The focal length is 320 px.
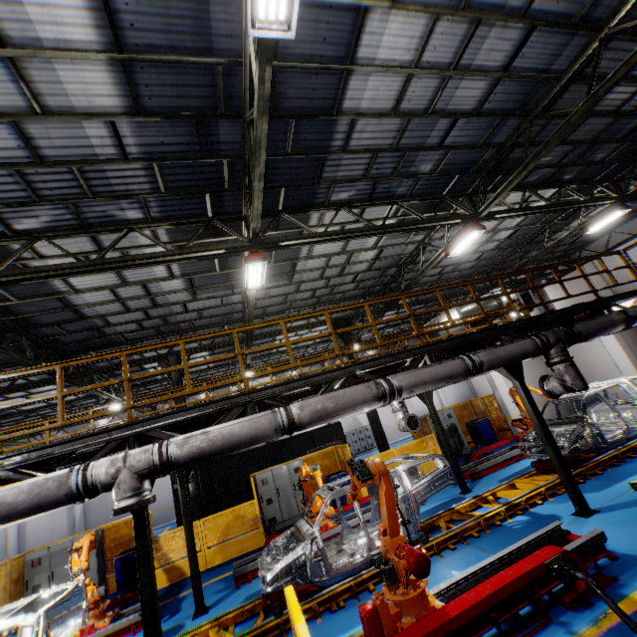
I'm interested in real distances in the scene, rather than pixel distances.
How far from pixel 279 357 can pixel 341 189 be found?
17.6 meters

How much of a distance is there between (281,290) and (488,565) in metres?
11.2

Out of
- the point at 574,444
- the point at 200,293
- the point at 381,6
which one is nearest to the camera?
the point at 381,6

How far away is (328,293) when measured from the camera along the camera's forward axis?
1596 cm

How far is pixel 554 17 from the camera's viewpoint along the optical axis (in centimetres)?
632

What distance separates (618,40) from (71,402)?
90.1 ft

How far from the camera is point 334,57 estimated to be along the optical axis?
5785mm

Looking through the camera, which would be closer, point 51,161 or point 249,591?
point 51,161

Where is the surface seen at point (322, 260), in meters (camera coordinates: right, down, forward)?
(0.18, -2.31, 12.66)

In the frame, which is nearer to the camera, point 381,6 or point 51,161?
point 381,6

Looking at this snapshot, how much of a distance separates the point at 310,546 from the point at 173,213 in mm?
8162

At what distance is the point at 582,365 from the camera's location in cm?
1520

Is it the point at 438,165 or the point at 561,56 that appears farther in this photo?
the point at 438,165

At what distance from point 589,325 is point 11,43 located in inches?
474

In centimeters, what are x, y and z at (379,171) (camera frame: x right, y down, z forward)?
(171, -411, 891)

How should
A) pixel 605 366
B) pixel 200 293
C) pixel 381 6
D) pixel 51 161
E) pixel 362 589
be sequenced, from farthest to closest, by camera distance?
pixel 605 366 → pixel 200 293 → pixel 362 589 → pixel 51 161 → pixel 381 6

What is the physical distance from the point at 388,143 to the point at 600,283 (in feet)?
69.4

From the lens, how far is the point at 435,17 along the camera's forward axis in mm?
5605

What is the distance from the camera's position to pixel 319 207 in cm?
941

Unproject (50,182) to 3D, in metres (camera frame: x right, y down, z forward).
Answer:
(-5.37, -2.72, 6.37)

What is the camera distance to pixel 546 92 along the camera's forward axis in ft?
26.3

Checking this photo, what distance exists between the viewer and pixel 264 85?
15.5ft

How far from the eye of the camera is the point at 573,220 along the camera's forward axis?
1653 centimetres
